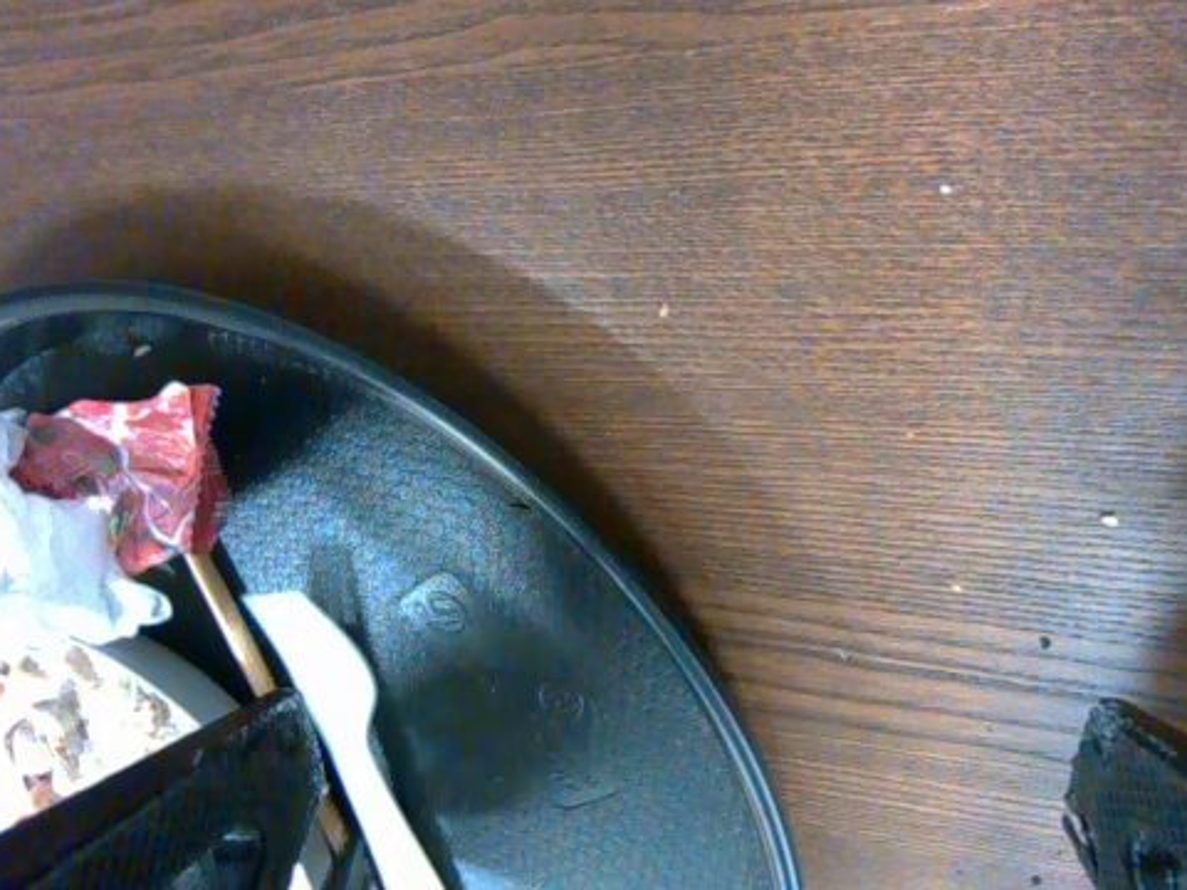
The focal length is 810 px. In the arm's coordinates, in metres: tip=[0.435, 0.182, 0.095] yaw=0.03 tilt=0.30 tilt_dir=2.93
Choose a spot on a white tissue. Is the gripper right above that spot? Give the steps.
White tissue: pixel (13, 547)
Where the gripper would land: (824, 445)
Offset right in the picture ≈ -0.238 m
Offset up in the picture ≈ -0.049 m
Picture right, in the arm's axes = (cos(yaw), sin(yaw)) = (cos(0.03), sin(0.03)) = (1.000, 0.030)
Picture up, in the arm's axes = (-sin(yaw), cos(yaw)) = (-0.030, 1.000)
Move = offset right * picture right + offset up * picture up = -0.238 * (1.000, 0.030) + (-0.049) * (-0.030, 1.000) = (-0.237, -0.056) m
Goal = tip + move = (0.435, 0.182) + (-0.237, -0.056) = (0.198, 0.126) m
Distance to move = sqrt((-0.237)^2 + (-0.056)^2) = 0.244 m
Lined up (within 0.02 m)? 0.244 >= 0.02, so no
